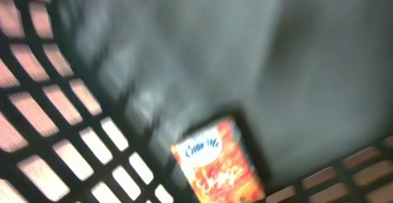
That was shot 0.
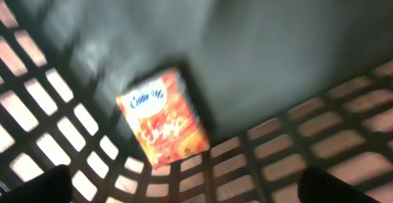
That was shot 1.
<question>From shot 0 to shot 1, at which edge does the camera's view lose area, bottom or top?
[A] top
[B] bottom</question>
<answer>[A]</answer>
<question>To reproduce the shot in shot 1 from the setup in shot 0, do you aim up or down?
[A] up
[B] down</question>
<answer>[B]</answer>
